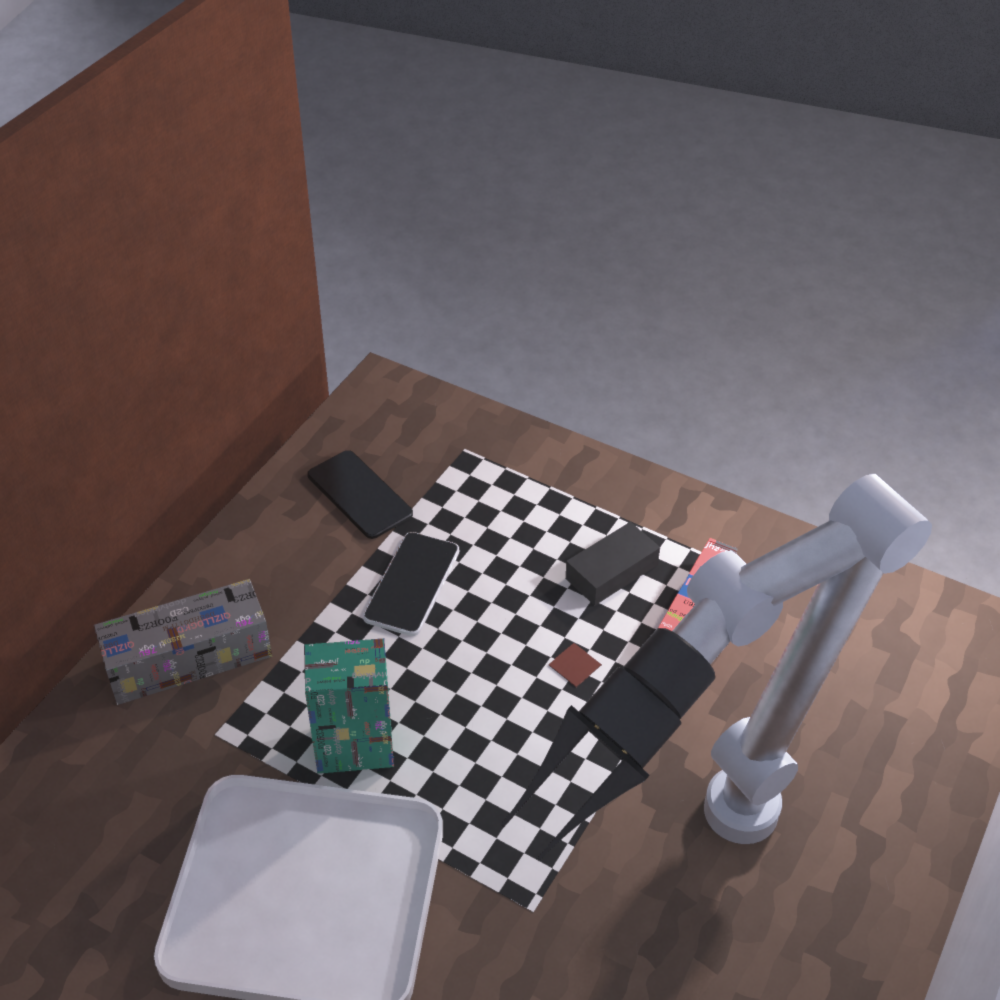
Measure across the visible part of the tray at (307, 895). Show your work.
Physical size ≈ 26.9 cm
Edges: (178, 878), (427, 911)
Size in pixels = √((427 − 178)² + (911 − 878)²) = 251 px
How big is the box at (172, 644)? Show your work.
Physical size ≈ 18.8 cm
Edges: (105, 664), (264, 617)
Size in pixels = √((264 − 105)² + (664 − 617)²) = 166 px
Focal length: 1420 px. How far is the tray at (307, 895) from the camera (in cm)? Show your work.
Distance from the camera = focal length × physical size / size in pixels = 1420 × 26.9 / 251 = 152.2 cm
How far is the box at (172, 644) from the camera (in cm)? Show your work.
Distance from the camera = focal length × physical size / size in pixels = 1420 × 18.8 / 166 = 160.8 cm
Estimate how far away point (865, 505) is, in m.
1.287
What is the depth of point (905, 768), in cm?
163.0
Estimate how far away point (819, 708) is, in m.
1.685
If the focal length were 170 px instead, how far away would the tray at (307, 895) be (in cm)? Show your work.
Distance from the camera = focal length × physical size / size in pixels = 170 × 26.9 / 251 = 18.2 cm
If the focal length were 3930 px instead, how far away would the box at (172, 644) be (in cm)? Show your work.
Distance from the camera = focal length × physical size / size in pixels = 3930 × 18.8 / 166 = 445.1 cm
